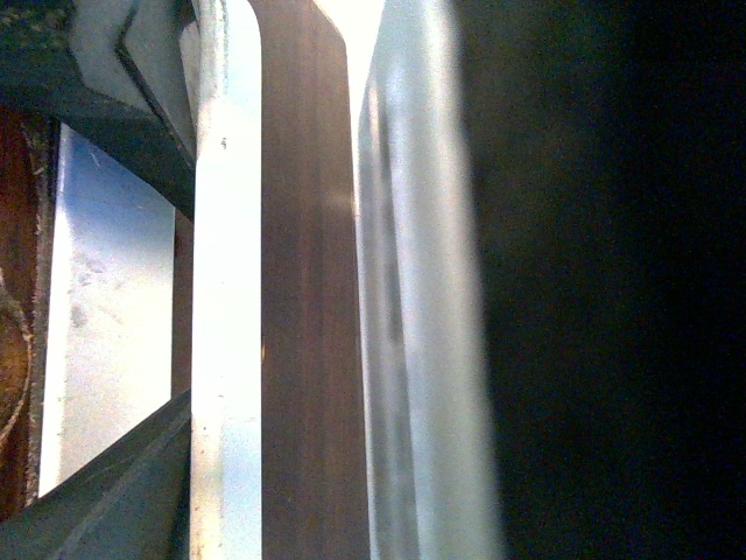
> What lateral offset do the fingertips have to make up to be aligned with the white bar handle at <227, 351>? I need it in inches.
left: 1.4
